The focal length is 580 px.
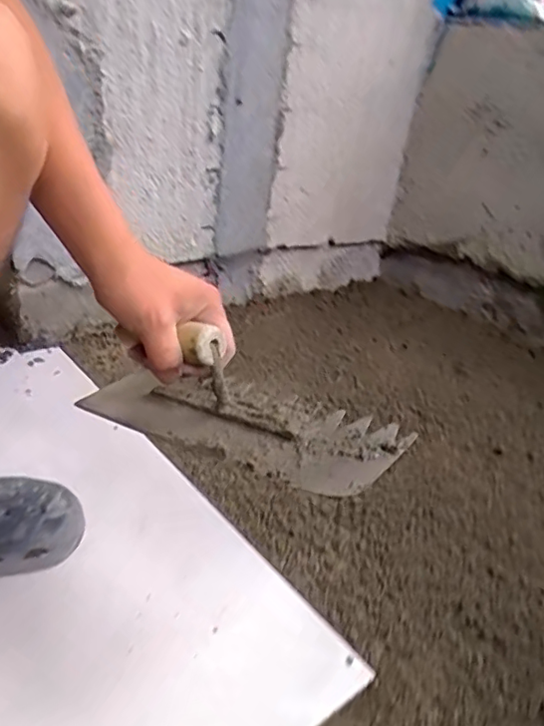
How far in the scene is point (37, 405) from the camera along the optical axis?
78.8cm

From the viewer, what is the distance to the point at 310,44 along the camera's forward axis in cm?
97.6

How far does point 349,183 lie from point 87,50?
0.586 m

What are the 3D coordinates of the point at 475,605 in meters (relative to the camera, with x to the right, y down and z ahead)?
(0.201, 0.240, 0.569)

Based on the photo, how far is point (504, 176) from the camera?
1111 millimetres

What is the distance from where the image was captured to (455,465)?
77.9 cm

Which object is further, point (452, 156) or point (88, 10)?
point (452, 156)

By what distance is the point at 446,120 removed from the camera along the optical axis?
3.818 feet

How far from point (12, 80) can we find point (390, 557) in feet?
1.767

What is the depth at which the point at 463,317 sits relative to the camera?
1.246 metres

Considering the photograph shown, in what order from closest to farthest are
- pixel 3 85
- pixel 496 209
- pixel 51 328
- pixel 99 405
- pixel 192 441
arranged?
pixel 3 85
pixel 192 441
pixel 99 405
pixel 51 328
pixel 496 209

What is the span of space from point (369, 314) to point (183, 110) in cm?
56.2

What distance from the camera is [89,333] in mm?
961

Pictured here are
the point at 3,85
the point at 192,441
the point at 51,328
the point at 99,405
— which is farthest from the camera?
the point at 51,328

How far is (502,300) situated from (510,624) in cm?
76.7

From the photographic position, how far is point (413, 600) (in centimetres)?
56.5

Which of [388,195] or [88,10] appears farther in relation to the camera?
[388,195]

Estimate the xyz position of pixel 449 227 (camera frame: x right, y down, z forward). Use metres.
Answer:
(0.375, -0.285, 1.214)

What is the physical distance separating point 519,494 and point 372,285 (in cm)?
72.9

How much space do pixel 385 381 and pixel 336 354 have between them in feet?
0.346

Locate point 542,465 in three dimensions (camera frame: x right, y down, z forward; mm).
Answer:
(376, 142, 801)

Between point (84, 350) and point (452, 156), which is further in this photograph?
point (452, 156)

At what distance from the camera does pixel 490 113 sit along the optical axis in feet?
3.573
